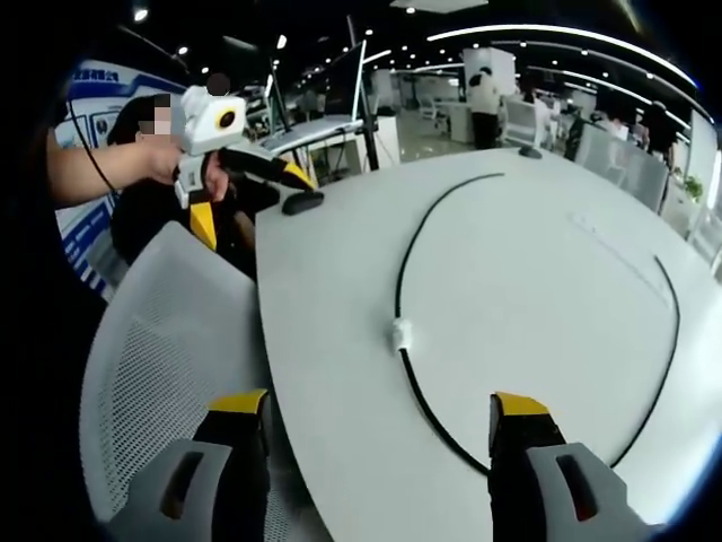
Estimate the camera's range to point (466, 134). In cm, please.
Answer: Somewhere near 314.9 cm.
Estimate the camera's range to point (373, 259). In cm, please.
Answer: Somewhere near 33.8 cm.
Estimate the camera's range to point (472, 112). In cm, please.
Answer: Somewhere near 265.3 cm.
